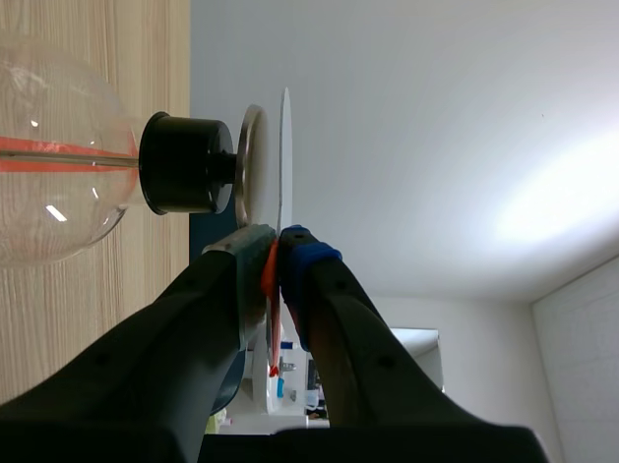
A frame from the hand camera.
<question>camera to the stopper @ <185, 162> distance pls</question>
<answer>13.1 centimeters.</answer>
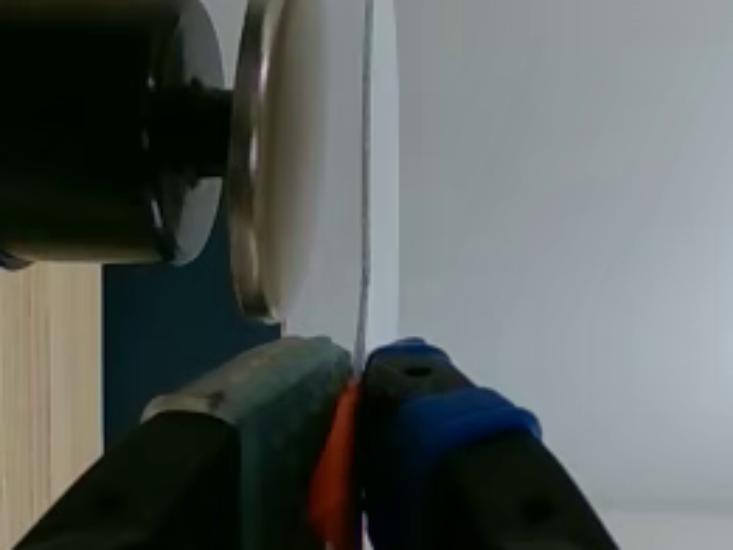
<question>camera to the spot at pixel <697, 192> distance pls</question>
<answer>149.6 centimeters.</answer>
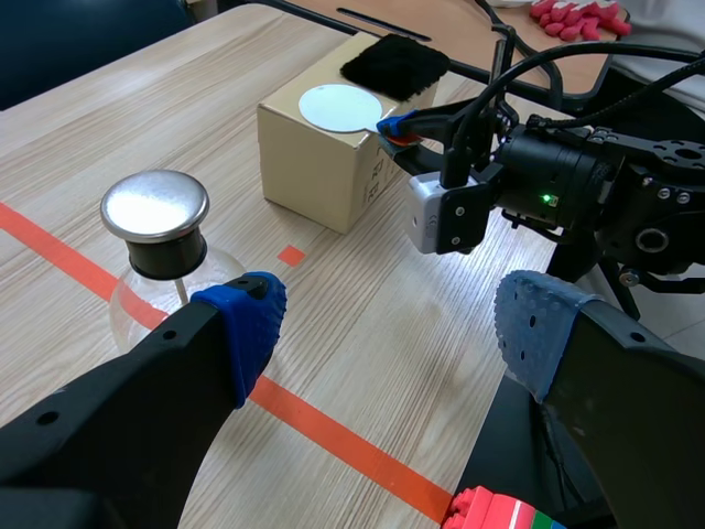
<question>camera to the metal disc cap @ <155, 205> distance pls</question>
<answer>20.8 centimeters.</answer>
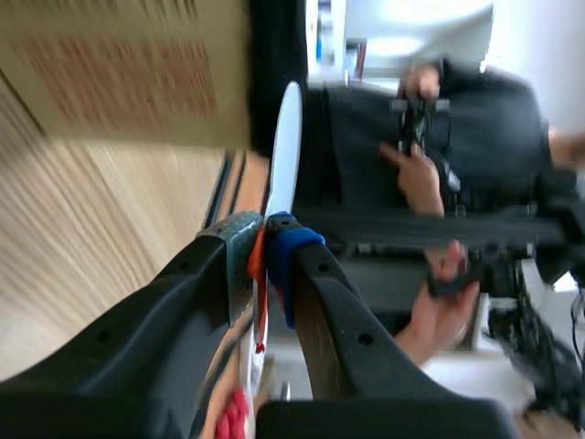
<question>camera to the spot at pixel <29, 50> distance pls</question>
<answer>12.4 centimeters.</answer>
